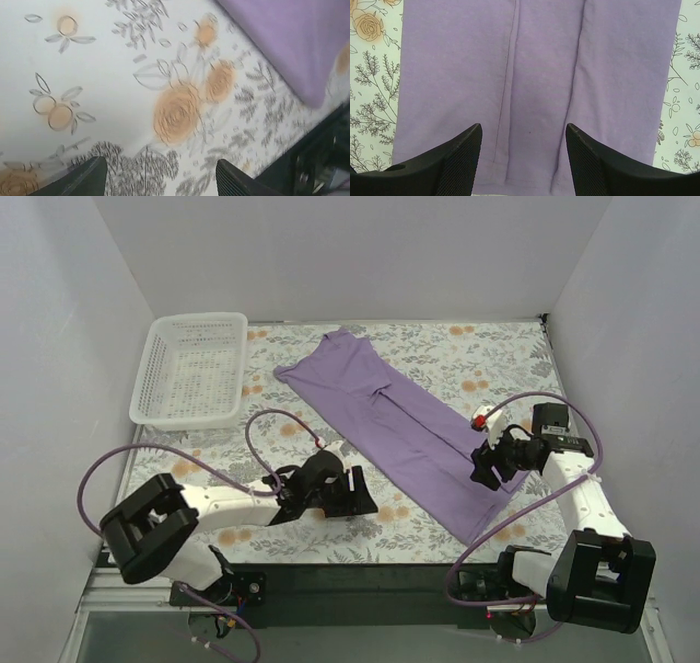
**How far are the tips of the gripper jaws from the shirt at (x=287, y=15)? Report lengths in cm. Format: JSON**
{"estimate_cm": 17.4}

